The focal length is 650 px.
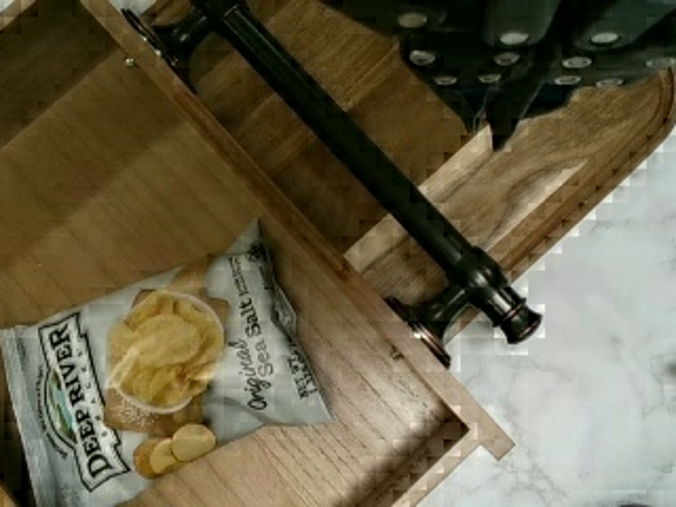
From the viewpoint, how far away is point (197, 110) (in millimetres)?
361

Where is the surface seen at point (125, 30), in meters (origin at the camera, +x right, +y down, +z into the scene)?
(-0.118, -0.124, 0.368)

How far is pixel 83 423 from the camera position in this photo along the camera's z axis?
1.254ft

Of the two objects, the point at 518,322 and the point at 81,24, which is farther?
the point at 81,24

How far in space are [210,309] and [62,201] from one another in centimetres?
14.0

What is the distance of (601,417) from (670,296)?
94mm

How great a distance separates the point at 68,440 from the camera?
1.256ft

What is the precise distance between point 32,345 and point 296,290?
0.163 m

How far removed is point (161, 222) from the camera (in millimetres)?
432

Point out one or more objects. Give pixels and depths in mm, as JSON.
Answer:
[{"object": "dark metal bar", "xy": [379, 178], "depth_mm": 376}]

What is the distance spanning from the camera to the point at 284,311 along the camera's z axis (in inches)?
15.34

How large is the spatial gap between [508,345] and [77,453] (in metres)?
0.274

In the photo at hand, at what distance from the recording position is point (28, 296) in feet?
1.414

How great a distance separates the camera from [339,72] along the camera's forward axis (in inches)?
17.87

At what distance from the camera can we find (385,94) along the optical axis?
449mm

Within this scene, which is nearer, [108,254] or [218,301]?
[218,301]

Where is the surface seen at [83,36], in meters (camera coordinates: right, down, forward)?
(-0.164, -0.140, 0.427)
